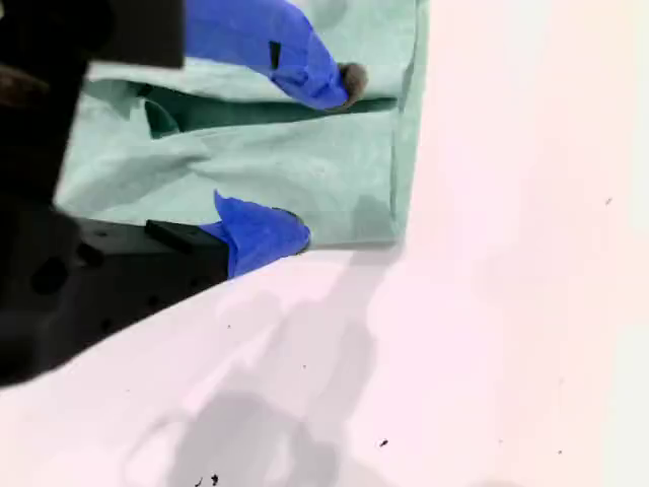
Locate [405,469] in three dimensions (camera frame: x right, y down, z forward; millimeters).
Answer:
(20, 89, 153)

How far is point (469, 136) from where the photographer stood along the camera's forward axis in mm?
185

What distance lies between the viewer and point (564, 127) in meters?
0.171

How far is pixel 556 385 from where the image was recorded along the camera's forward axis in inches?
5.70

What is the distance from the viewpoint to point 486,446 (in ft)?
0.480

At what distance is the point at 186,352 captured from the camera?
0.202 metres

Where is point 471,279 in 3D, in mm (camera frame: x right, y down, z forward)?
(47, 19, 166)

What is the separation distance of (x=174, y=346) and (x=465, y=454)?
0.441 ft

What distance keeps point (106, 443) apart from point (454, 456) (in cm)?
15.6

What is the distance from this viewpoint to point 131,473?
0.194 meters

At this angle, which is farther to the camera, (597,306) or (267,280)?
(267,280)

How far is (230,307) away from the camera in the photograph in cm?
20.1

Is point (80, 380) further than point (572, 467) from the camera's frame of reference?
Yes

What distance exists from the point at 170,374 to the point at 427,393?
117 mm

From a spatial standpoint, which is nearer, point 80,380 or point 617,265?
point 617,265

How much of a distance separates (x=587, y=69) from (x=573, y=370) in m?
0.124

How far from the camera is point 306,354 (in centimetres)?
18.0

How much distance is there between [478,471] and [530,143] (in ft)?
0.430

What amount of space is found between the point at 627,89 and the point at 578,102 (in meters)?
0.016

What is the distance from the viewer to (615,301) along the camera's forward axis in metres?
0.146

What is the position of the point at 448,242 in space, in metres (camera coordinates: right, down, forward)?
(0.040, 0.004, 0.173)
